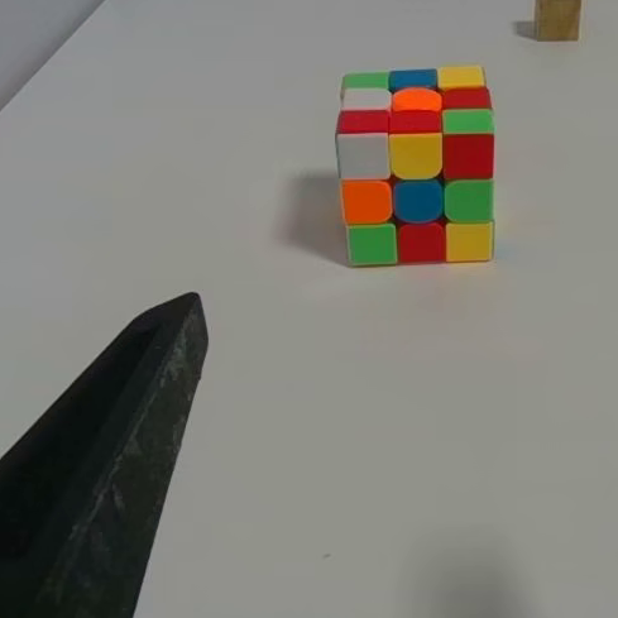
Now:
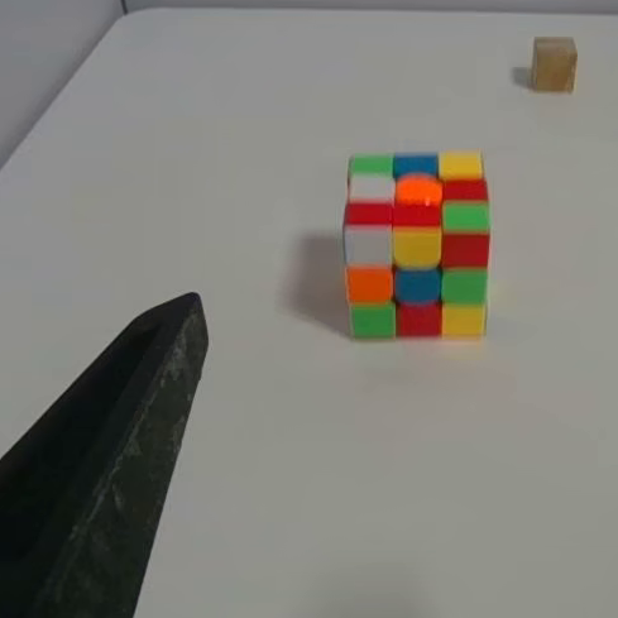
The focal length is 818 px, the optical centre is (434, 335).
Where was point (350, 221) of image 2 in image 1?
[343, 131]
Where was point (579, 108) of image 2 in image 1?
[586, 57]
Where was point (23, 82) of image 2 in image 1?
[9, 47]
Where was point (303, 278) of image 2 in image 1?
[298, 214]
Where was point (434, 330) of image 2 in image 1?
[438, 254]
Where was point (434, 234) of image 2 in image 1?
[434, 138]
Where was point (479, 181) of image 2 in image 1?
[481, 89]
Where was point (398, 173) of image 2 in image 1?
[395, 87]
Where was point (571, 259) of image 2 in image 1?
[583, 188]
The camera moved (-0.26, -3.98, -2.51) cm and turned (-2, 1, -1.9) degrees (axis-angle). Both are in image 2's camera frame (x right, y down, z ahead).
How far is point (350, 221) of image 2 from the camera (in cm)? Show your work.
Same point in image 1: (343, 131)
Lens distortion: small
With the camera's turn undone = (343, 131) rotated by (2, -1, 1.9) degrees = (335, 97)
Shift in y = 97 - 221 = -124 px
Pixels from centre = 97 - 335 = -238 px
Depth = (focal length * move down - pixels from centre * move ahead) / shift = (818 * (-3.98) - (-238) * (-2.51)) / (-124) = (-3255.64 - 597.38) / (-124) = -3853.02 / (-124) = 31.1 cm
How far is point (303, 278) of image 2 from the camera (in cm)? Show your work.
Same point in image 1: (298, 214)
Lens distortion: small
With the camera's turn undone = (298, 214) rotated by (2, -1, 1.9) degrees = (287, 180)
Shift in y = 180 - 278 = -98 px
Pixels from centre = 180 - 335 = -155 px
Depth = (focal length * move down - pixels from centre * move ahead) / shift = (818 * (-3.98) - (-155) * (-2.51)) / (-98) = (-3255.64 - 389.05) / (-98) = -3644.69 / (-98) = 37.2 cm
